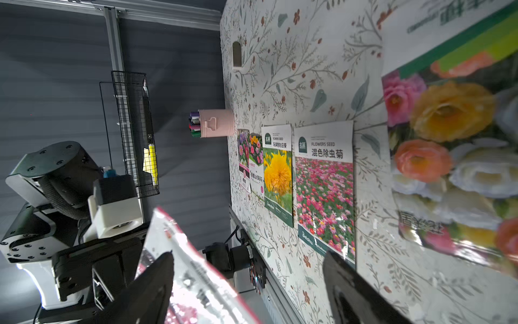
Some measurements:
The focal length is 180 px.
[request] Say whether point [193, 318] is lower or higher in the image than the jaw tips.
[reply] In the image, point [193, 318] appears lower than the jaw tips.
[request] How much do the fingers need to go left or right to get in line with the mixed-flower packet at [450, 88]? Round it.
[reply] 13 centimetres to the right or so.
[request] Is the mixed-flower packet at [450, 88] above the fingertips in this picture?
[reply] Yes.
